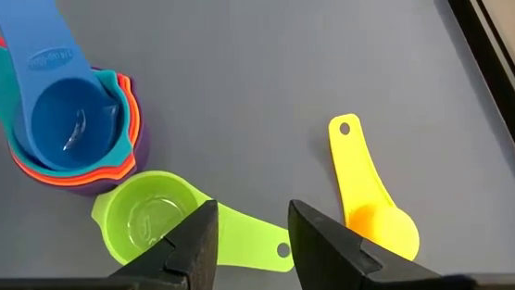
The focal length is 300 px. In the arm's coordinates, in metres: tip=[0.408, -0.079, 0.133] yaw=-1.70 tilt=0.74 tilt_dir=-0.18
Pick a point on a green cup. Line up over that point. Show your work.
Green cup: at (137, 212)
Going straight down, the gripper lands at: (240, 248)
Offset right in the image ≈ -0.073 m
Offset up in the image ≈ 0.026 m
Image right, in the arm's axes = (cos(yaw), sin(yaw)) = (cos(-1.70), sin(-1.70)) = (-0.129, -0.992)
Image up, in the arm's axes = (-sin(yaw), cos(yaw)) = (0.992, -0.129)
Move = offset right × image right + offset up × image up = -0.073 × (-0.129, -0.992) + 0.026 × (0.992, -0.129) = (0.035, 0.069) m
Target = tip + move = (0.408, -0.079) + (0.035, 0.069) = (0.443, -0.010) m
Length of the move = √(0.035² + 0.069²) = 0.077 m
Lined up already (within 0.02 m)? 0.077 ≥ 0.02, so no
